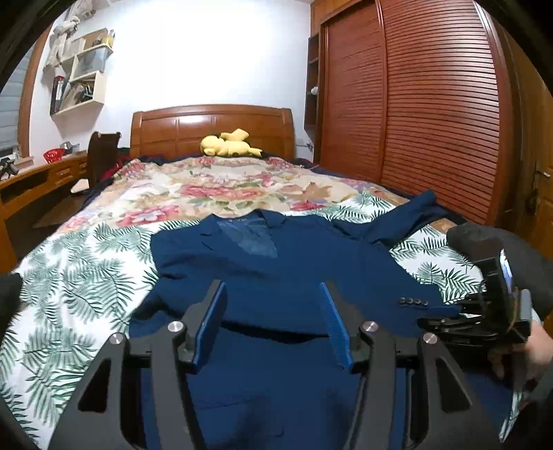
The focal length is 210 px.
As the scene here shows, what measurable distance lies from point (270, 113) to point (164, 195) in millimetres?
1401

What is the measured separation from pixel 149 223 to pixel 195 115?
1.439 metres

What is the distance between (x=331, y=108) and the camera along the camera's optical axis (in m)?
1.428

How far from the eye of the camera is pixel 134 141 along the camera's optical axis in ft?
4.578

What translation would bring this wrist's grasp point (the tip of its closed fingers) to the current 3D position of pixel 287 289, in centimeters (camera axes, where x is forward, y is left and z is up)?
(17.3, -1.8, -5.2)

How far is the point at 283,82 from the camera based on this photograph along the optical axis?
5.644 feet

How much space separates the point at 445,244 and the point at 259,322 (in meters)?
0.504

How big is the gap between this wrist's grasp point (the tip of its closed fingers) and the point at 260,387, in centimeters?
11.2

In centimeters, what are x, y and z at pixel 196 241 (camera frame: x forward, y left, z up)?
(43.8, 16.9, -2.5)

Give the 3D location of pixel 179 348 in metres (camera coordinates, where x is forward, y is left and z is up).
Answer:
(0.065, 0.036, -0.045)

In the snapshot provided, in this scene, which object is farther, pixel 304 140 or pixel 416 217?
pixel 304 140

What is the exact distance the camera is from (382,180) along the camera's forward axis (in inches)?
41.39

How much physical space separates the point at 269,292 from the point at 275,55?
221.4cm

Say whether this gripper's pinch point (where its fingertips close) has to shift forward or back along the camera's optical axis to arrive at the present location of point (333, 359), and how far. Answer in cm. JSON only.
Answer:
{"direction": "forward", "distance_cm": 5.3}

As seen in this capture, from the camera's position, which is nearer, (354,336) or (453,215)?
(354,336)

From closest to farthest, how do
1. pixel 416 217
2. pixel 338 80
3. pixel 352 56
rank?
1. pixel 416 217
2. pixel 352 56
3. pixel 338 80

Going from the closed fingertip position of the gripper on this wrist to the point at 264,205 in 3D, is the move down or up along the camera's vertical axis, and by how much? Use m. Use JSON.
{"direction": "up", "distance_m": 0.120}

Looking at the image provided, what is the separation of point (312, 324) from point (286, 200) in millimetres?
580

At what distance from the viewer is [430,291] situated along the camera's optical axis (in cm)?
28.0

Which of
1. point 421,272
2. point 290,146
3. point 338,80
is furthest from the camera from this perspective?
point 290,146

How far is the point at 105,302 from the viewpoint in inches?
9.32

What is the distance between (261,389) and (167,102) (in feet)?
6.736

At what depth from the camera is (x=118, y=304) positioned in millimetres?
243

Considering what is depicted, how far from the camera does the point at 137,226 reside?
0.508m

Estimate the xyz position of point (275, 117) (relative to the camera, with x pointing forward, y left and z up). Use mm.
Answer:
(1785, -5, 1048)

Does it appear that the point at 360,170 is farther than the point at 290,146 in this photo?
No

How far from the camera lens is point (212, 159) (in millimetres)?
1428
